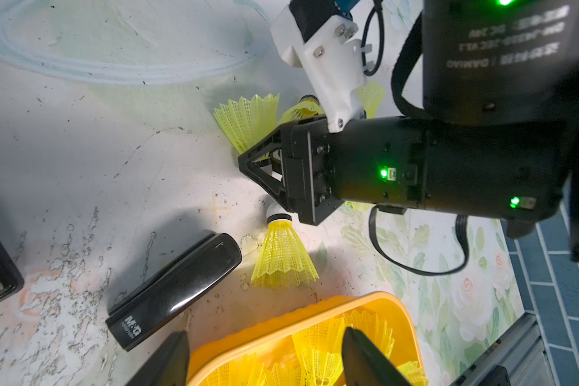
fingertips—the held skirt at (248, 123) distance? 7.4 inches
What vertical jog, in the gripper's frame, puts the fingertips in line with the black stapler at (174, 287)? down by 1.7 inches
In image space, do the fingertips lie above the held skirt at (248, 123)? no
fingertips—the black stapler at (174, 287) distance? 3.9 inches
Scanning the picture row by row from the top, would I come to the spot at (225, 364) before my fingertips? no
